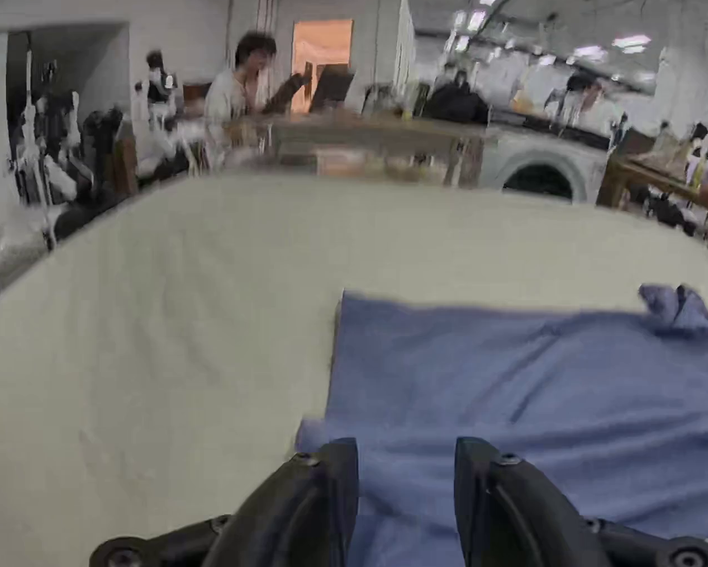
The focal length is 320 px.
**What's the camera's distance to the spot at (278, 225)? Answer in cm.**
~57.3 cm

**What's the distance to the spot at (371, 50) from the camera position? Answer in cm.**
~482.8 cm

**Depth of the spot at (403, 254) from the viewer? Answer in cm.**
~47.6 cm

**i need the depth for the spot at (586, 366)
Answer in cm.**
~26.6 cm

